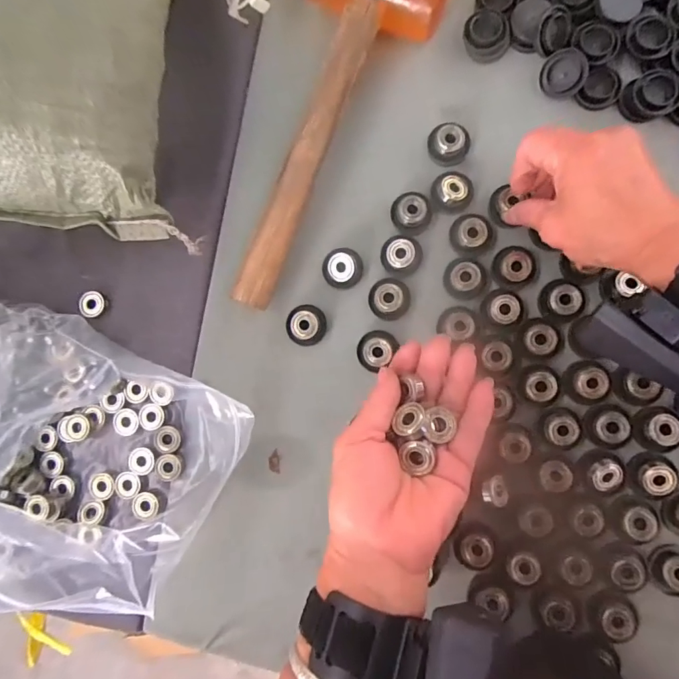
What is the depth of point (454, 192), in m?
0.346
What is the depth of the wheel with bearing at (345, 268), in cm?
35.9
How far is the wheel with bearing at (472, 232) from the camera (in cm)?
34.8
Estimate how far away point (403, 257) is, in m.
0.347
